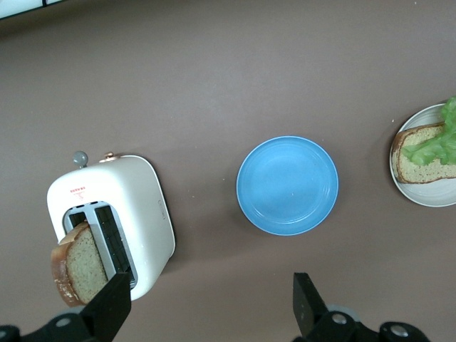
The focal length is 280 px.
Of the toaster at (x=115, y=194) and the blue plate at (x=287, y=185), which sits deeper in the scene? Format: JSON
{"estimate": "blue plate"}
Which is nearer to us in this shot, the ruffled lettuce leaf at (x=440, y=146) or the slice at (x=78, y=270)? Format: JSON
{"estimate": "slice"}
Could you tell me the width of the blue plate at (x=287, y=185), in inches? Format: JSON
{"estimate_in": 7.8}
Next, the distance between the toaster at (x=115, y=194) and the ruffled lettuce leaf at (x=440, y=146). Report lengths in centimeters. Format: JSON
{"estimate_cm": 57.1}
